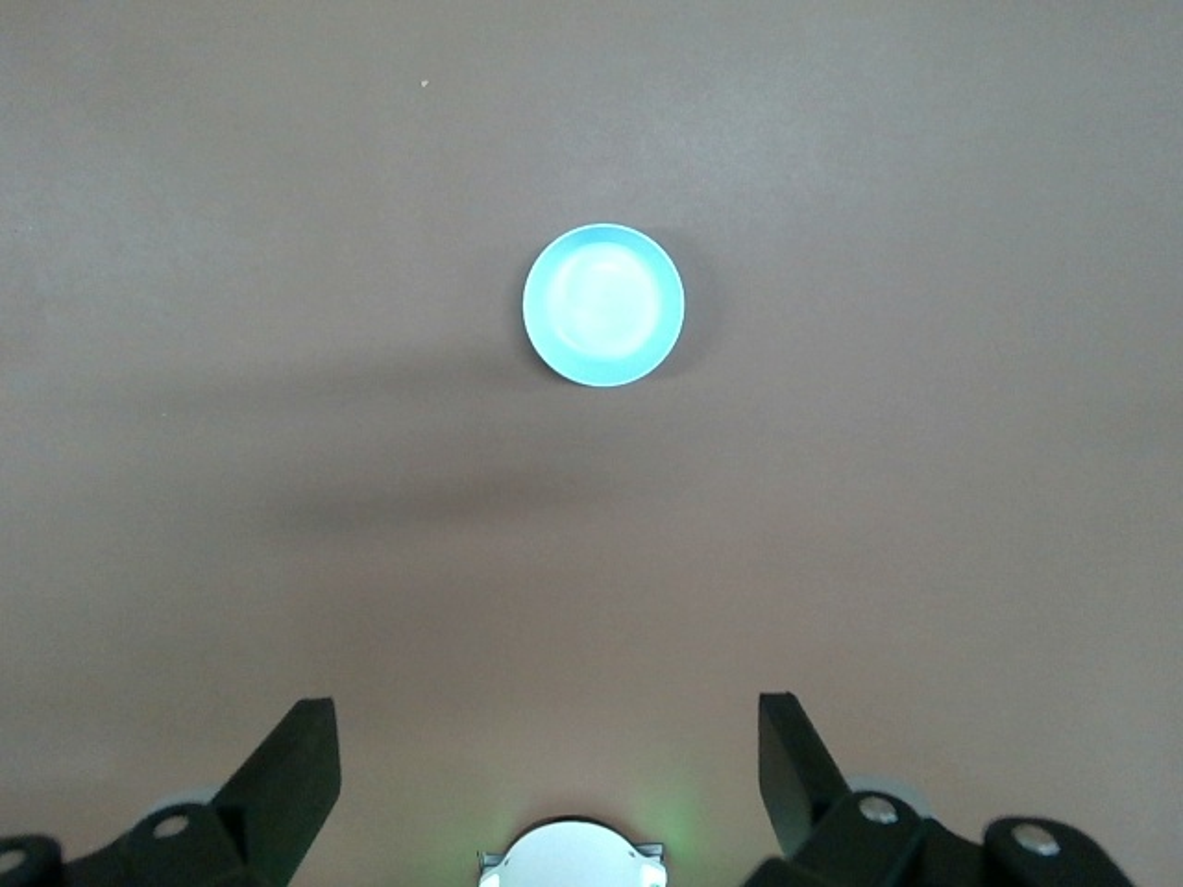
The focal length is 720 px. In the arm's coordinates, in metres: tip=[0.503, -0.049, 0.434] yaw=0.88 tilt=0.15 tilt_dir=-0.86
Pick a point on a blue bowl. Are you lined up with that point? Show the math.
Blue bowl: at (605, 300)
Going straight down, the gripper lands at: (589, 386)
Gap right in the picture ≈ 0.013 m
Gap up in the picture ≈ 0.066 m
Picture right, in the arm's axes = (cos(yaw), sin(yaw)) = (cos(0.88), sin(0.88)) = (0.637, 0.771)
Picture up, in the arm's axes = (-sin(yaw), cos(yaw)) = (-0.771, 0.637)
Move = gap right × picture right + gap up × picture up = 0.013 × (0.637, 0.771) + 0.066 × (-0.771, 0.637) = (-0.043, 0.052) m
Goal = tip + move = (0.503, -0.049) + (-0.043, 0.052) = (0.460, 0.003) m
Distance to move = √((-0.043)² + 0.052²) = 0.067 m
Lined up (within 0.02 m)? 0.067 ≥ 0.02, so no
